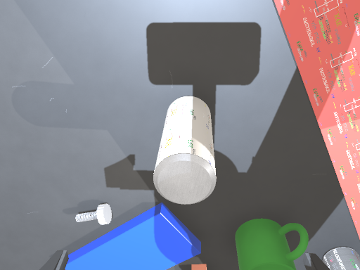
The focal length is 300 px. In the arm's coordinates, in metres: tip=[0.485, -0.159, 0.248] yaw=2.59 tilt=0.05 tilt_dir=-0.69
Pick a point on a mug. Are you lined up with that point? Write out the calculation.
Mug: pixel (268, 245)
Spot straight below the gripper: (193, 78)
Error right in the picture ≈ 0.106 m
Error up in the picture ≈ -0.208 m
Picture right, in the arm's axes = (cos(yaw), sin(yaw)) = (cos(2.59), sin(2.59)) = (-0.852, 0.524)
Picture up, in the arm's axes = (-sin(yaw), cos(yaw)) = (-0.524, -0.852)
Move = error right × picture right + error up × picture up = 0.106 × (-0.852, 0.524) + (-0.208) × (-0.524, -0.852) = (0.019, 0.233) m
New position = tip + move = (0.485, -0.159) + (0.019, 0.233) = (0.504, 0.074) m
Distance to move = √(0.019² + 0.233²) = 0.234 m
Lined up (within 0.02 m)? 0.234 ≥ 0.02, so no
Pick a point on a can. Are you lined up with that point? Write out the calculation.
Can: pixel (186, 153)
Spot straight below the gripper: (193, 78)
Error right in the picture ≈ -0.003 m
Error up in the picture ≈ -0.020 m
Picture right, in the arm's axes = (cos(yaw), sin(yaw)) = (cos(2.59), sin(2.59)) = (-0.852, 0.524)
Picture up, in the arm's axes = (-sin(yaw), cos(yaw)) = (-0.524, -0.852)
Move = error right × picture right + error up × picture up = -0.003 × (-0.852, 0.524) + (-0.020) × (-0.524, -0.852) = (0.013, 0.015) m
New position = tip + move = (0.485, -0.159) + (0.013, 0.015) = (0.498, -0.144) m
Distance to move = √(0.013² + 0.015²) = 0.01985 m
Lined up (within 0.02 m)? 0.01985 < 0.02, so yes
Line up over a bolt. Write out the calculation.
Bolt: pixel (100, 214)
Spot straight below the gripper: (193, 78)
Error right in the picture ≈ -0.123 m
Error up in the picture ≈ -0.192 m
Picture right, in the arm's axes = (cos(yaw), sin(yaw)) = (cos(2.59), sin(2.59)) = (-0.852, 0.524)
Picture up, in the arm's axes = (-sin(yaw), cos(yaw)) = (-0.524, -0.852)
Move = error right × picture right + error up × picture up = -0.123 × (-0.852, 0.524) + (-0.192) × (-0.524, -0.852) = (0.205, 0.099) m
New position = tip + move = (0.485, -0.159) + (0.205, 0.099) = (0.690, -0.060) m
Distance to move = √(0.205² + 0.099²) = 0.228 m
Lined up before moving (within 0.02 m)? 0.228 ≥ 0.02, so no
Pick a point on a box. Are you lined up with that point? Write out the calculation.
Box: pixel (139, 244)
Spot straight below the gripper: (193, 78)
Error right in the picture ≈ -0.071 m
Error up in the picture ≈ -0.251 m
Picture right, in the arm's axes = (cos(yaw), sin(yaw)) = (cos(2.59), sin(2.59)) = (-0.852, 0.524)
Picture up, in the arm's axes = (-sin(yaw), cos(yaw)) = (-0.524, -0.852)
Move = error right × picture right + error up × picture up = -0.071 × (-0.852, 0.524) + (-0.251) × (-0.524, -0.852) = (0.192, 0.177) m
New position = tip + move = (0.485, -0.159) + (0.192, 0.177) = (0.677, 0.018) m
Distance to move = √(0.192² + 0.177²) = 0.261 m
Lined up (within 0.02 m)? 0.261 ≥ 0.02, so no
